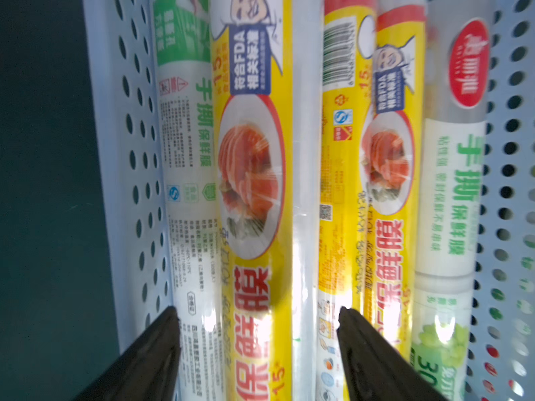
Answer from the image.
1. Hit the blue basket at (128, 139) sideways toward the farthest side edge of the frame. Which way is that, right or left?
[1] left
[2] right
[2] right
2. Which side of the blue basket at (128, 139) do I nudge, right or left, so it ends up farther from the middle of the image?
[1] left
[2] right
[2] right
